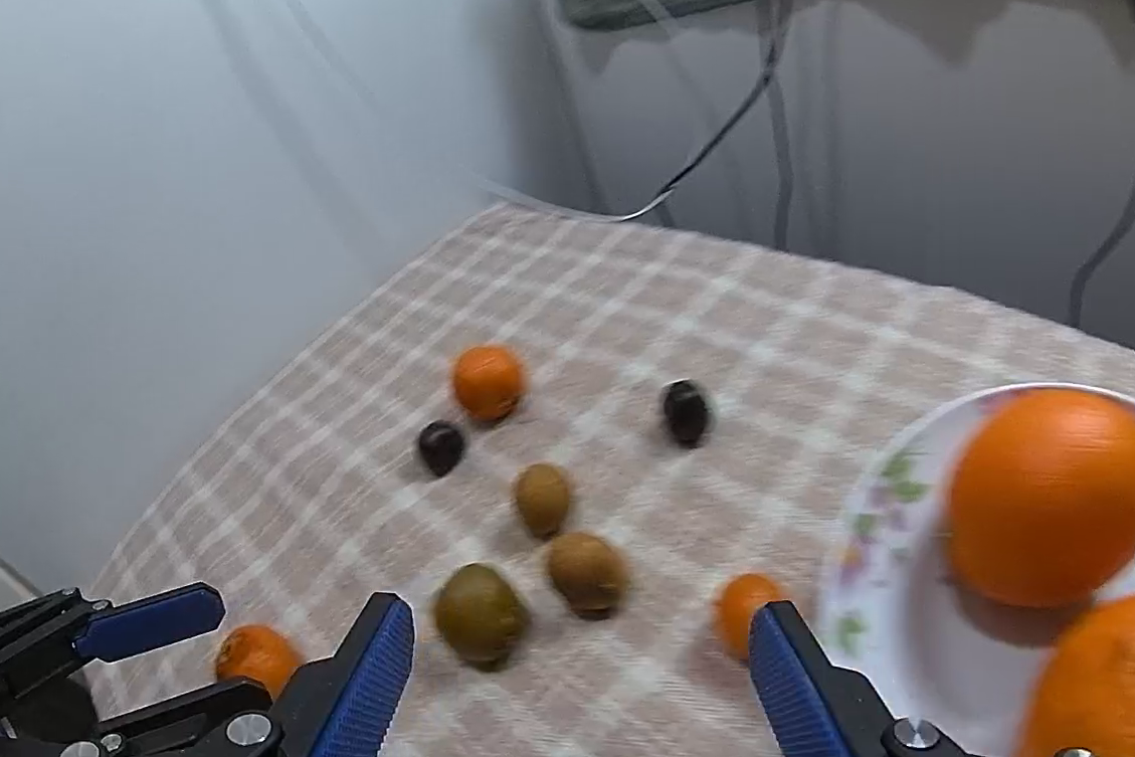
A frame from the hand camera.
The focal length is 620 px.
Question: Toward the small oval orange fruit near (x=490, y=378): must the plate near (x=959, y=659) shift left or right in the frame?
Answer: left

Question: With respect to the plate near (x=959, y=659), is the green-brown fruit near (x=484, y=619) on the right or the left as seen in the photo?
Answer: left

Question: With the camera as the reference point, is the small oval orange fruit near (x=490, y=378) farther or closer than the plate near (x=959, y=659)?
Answer: farther

Question: Which way does the egg-shaped brown fruit near (x=584, y=569) have to go in the picture to reach the small oval orange fruit near (x=490, y=378)? Up or down?
Answer: up

Question: In comparison with the egg-shaped brown fruit near (x=584, y=569), is the plate near (x=959, y=659) positioned left or right in the photo?
Answer: right

Question: Would the small oval orange fruit near (x=490, y=378) be narrow enough for fingers opened to 60 millimeters? Reply YES or NO.
Answer: YES

Question: To get the plate near (x=959, y=659) onto the small oval orange fruit near (x=490, y=378), is the required image direction down or up?
Answer: up

Question: The green-brown fruit near (x=484, y=619) doesn't move. Which direction in the frame, up or down, does the small oval orange fruit near (x=490, y=378) have to travel to reach it?
Answer: down

